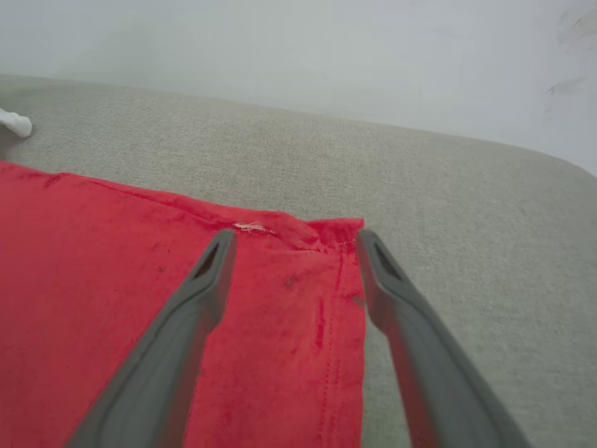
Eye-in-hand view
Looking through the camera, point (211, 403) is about 5.1 inches away.
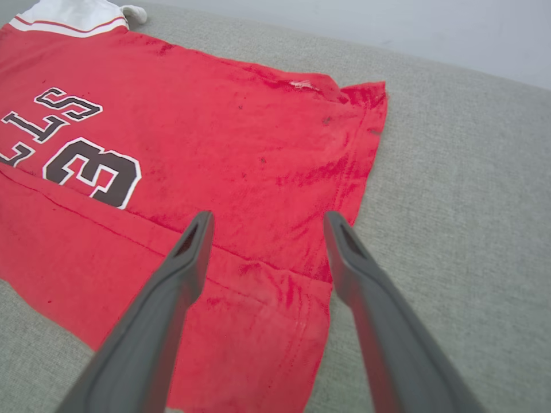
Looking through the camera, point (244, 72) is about 10.0 inches away.
